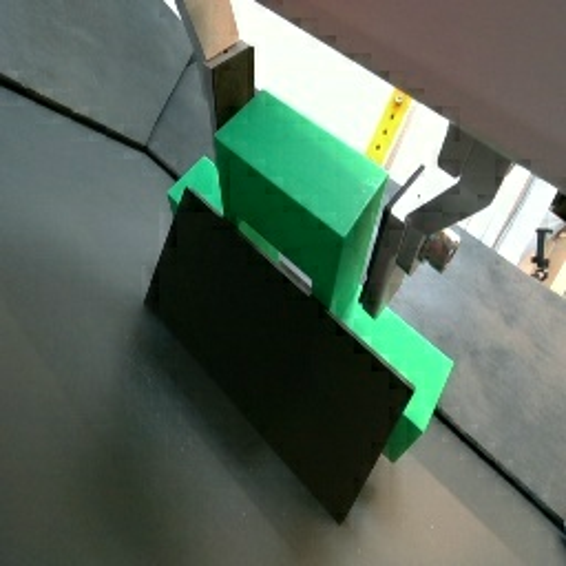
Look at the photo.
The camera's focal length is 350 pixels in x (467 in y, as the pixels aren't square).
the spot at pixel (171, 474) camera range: 105 mm
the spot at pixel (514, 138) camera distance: 80 mm
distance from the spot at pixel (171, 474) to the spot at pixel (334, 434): 62 mm
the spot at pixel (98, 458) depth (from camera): 94 mm
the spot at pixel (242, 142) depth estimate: 133 mm
